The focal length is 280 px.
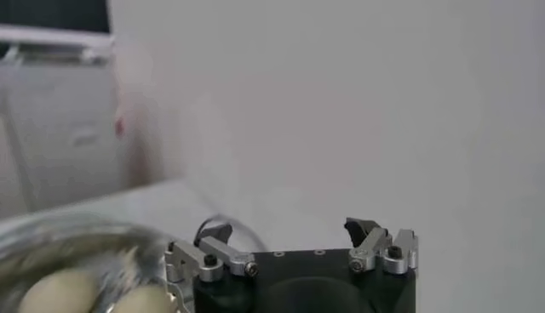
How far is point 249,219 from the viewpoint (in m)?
0.652

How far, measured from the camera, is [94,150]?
47.35 inches

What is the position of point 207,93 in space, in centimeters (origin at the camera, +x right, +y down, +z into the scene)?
(-16.9, -17.2, 70.1)

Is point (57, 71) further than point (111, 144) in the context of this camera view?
No

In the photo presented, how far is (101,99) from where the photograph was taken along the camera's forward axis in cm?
118.7

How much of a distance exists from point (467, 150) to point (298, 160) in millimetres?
257

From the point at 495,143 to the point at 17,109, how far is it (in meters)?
1.385

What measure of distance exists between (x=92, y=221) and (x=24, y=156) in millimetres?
644

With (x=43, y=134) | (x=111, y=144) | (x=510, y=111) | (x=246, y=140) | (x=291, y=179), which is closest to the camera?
(x=510, y=111)

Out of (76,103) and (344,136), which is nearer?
(344,136)

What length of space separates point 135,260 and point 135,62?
83.9 centimetres

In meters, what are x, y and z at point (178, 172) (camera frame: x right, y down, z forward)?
(-0.316, 0.034, 0.916)

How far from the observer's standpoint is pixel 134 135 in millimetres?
1221

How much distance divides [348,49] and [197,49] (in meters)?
0.450

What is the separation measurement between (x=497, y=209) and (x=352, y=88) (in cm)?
21.8

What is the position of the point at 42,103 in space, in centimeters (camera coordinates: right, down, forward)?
(-89.2, -22.4, 106.2)

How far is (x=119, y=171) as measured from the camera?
129.1cm

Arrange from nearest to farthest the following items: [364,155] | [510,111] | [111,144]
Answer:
1. [510,111]
2. [364,155]
3. [111,144]

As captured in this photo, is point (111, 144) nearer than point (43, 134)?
No

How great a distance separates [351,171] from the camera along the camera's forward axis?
40.9 cm

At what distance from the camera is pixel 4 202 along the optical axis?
105.2cm

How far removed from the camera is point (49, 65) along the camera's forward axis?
107.1 centimetres

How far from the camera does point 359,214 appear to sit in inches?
16.29
